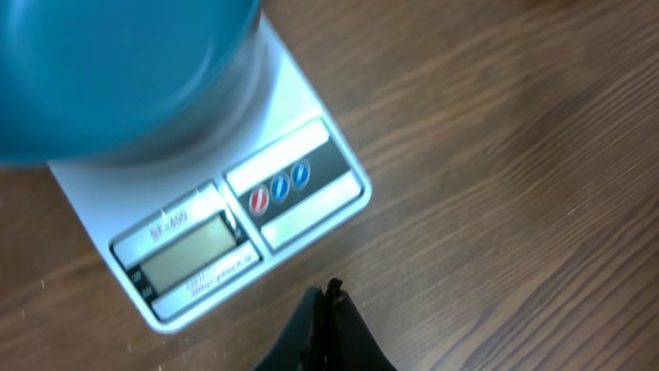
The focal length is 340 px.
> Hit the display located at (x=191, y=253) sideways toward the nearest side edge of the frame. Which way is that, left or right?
left
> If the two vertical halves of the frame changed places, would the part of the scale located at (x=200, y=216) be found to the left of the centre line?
no
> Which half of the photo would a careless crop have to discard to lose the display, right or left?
left
